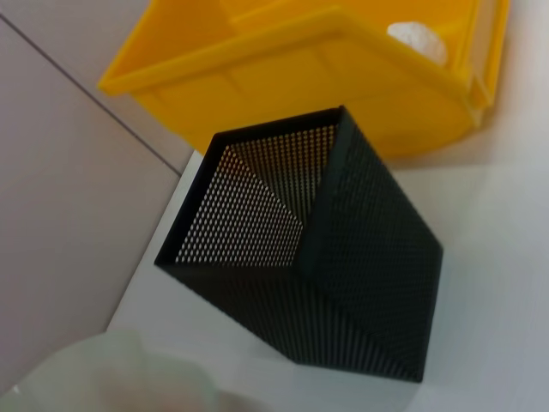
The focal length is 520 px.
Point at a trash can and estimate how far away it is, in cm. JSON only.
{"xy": [344, 78], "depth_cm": 26.4}
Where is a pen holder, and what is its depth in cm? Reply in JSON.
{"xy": [299, 258], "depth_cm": 16.9}
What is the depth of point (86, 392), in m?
0.295
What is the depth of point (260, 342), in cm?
30.0
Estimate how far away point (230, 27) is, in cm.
41.4
